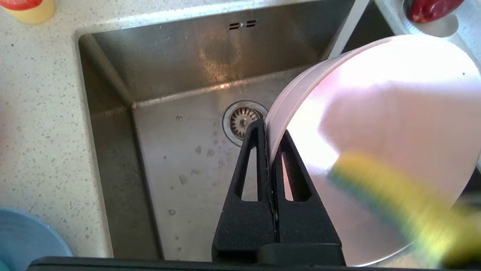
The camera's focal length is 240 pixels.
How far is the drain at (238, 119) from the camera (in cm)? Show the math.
True span ≈ 10.1 cm
Edge pixels: (226, 135), (254, 102)
Apparent span = sqrt((254 - 226)^2 + (135 - 102)^2) = 43 px
Depth = focal length * true span / apparent span = 240 * 10.1 / 43 = 56.4 cm
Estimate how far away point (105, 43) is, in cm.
36.5
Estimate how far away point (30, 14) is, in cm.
31.3
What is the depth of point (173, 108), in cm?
52.1
